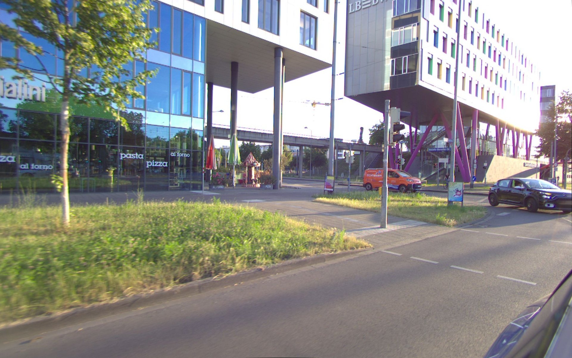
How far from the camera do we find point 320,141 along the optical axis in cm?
5599

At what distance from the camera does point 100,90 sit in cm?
624

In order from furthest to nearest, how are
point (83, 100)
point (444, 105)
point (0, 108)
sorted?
point (444, 105), point (0, 108), point (83, 100)

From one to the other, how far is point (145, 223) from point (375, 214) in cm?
717

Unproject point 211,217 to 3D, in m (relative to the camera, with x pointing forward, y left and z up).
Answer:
(6.57, 1.57, -0.91)

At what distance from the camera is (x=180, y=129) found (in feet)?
60.7

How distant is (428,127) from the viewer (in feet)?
180

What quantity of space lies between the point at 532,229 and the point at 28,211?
1342cm

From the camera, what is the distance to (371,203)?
12311mm

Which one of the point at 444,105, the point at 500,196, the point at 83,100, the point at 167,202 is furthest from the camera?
the point at 444,105

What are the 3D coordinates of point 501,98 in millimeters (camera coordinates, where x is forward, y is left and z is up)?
(54885, -40693, 13791)

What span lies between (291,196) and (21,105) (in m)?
13.3

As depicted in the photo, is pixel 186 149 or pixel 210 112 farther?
pixel 210 112

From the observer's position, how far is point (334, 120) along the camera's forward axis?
726 inches

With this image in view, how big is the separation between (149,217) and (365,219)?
6135 millimetres

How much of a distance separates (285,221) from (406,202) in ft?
28.3

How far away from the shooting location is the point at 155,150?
2101 centimetres

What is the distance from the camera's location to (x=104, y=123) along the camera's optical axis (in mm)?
15636

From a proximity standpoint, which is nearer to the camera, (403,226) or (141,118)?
(403,226)

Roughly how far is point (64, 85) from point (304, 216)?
20.2 ft

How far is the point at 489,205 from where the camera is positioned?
14748mm

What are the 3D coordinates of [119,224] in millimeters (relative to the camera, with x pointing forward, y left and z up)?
(6332, 3477, -1014)

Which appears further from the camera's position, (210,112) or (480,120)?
(480,120)
